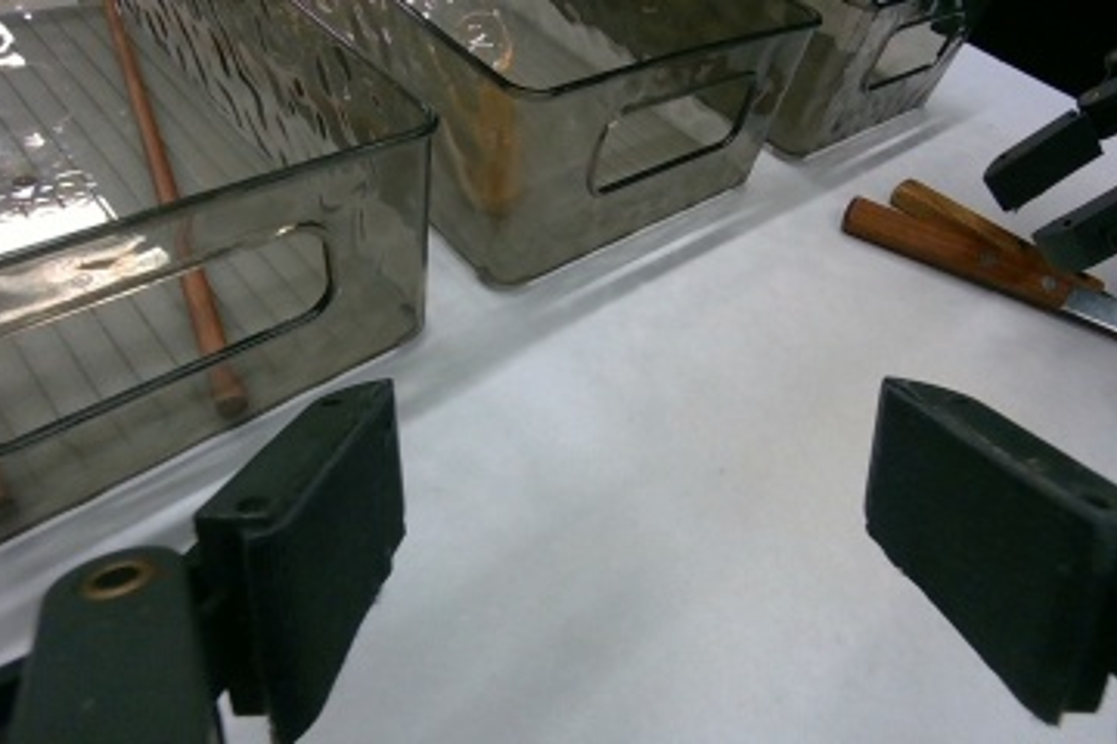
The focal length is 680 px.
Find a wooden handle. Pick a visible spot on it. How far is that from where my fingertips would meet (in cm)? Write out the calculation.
Where the fingertips would meet: pixel (640, 417), depth ≈ 11.4 cm
Wooden handle: pixel (960, 255), depth ≈ 29.3 cm
Ahead = object depth − fingertip depth = 29.3 − 11.4 = 17.9 cm
Right of the fingertips ≈ 15.5 cm
Down from the fingertips ≈ -5.9 cm
Total distance = √(ahead² + right² + down²) = √(17.9² + 15.5² + (-5.9)²) = 24.4 cm
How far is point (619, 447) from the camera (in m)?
0.208
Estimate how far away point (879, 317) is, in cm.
27.3
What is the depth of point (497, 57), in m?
0.349
